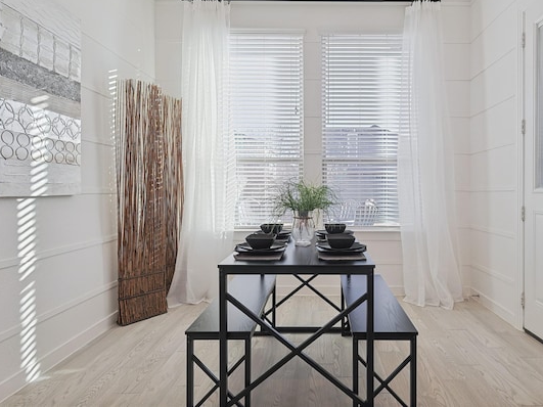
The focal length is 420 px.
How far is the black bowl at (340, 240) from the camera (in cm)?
181.4
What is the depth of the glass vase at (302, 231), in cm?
213.1
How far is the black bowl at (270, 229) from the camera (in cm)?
212.9
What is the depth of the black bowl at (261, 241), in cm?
178.8
